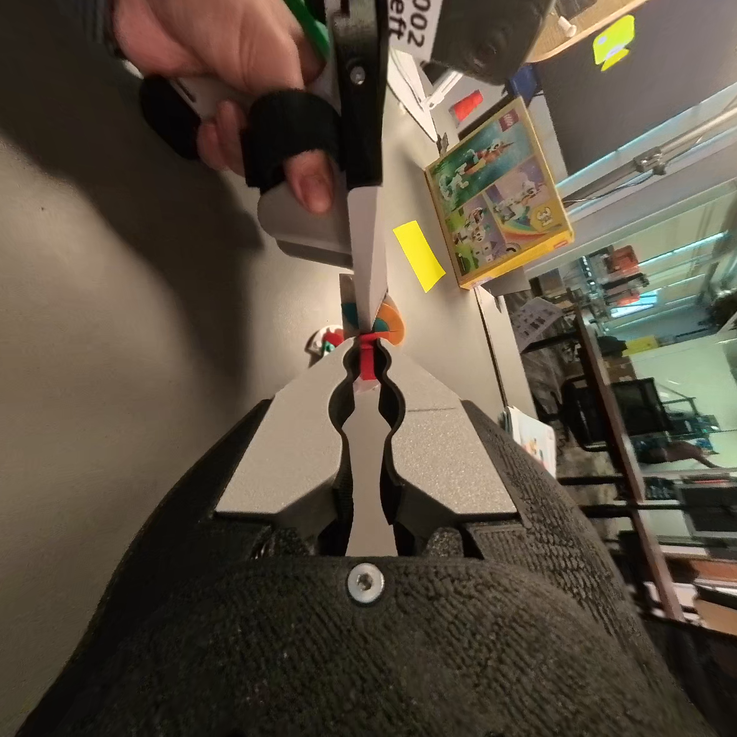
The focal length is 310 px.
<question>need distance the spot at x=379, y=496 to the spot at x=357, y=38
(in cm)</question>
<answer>22.4 cm or so.</answer>
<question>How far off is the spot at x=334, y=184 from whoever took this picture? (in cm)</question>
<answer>13.8 cm from the camera.</answer>
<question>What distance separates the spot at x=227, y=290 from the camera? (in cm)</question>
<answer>Maybe 16.3 cm.</answer>
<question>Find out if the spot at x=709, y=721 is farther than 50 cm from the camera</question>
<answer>yes</answer>
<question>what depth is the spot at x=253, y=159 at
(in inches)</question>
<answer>Somewhere near 5.4 in.</answer>
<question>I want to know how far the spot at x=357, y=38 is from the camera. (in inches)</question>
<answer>4.4 in, roughly.</answer>
